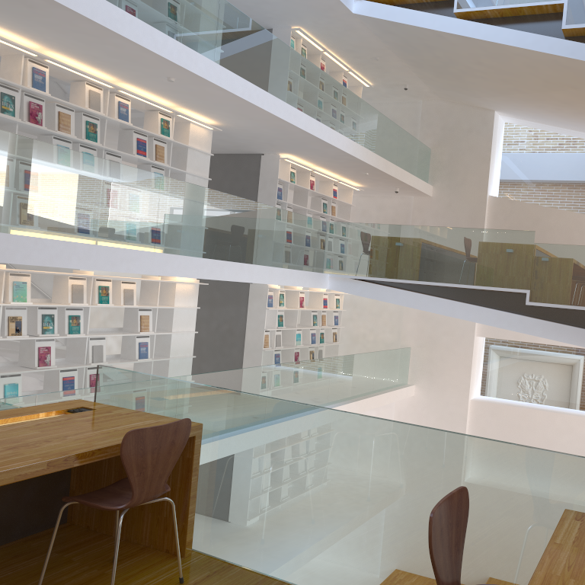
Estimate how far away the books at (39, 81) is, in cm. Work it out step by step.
Edge pixels: (39, 68), (38, 90)
Actual span ≈ 21.2 cm
Apparent span = sqrt((39 - 38)^2 + (90 - 68)^2) = 22 px
Focal length ≈ 680 px
Depth = focal length * actual span / apparent span = 680 * 21.2 / 22 = 655.3 cm
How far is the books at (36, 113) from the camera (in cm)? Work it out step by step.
Edge pixels: (35, 102), (35, 124)
Actual span ≈ 21.8 cm
Apparent span = 124 - 102 = 22 px
Depth = focal length * actual span / apparent span = 680 * 21.8 / 22 = 673.8 cm
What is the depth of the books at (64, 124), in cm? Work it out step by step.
Edge pixels: (64, 112), (64, 132)
Actual span ≈ 20.9 cm
Apparent span = 132 - 112 = 20 px
Depth = focal length * actual span / apparent span = 680 * 20.9 / 20 = 710.6 cm
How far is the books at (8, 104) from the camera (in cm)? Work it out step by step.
Edge pixels: (0, 92), (14, 117)
Actual span ≈ 26.4 cm
Apparent span = sqrt((14 - 0)^2 + (117 - 92)^2) = 29 px
Depth = focal length * actual span / apparent span = 680 * 26.4 / 29 = 619.0 cm
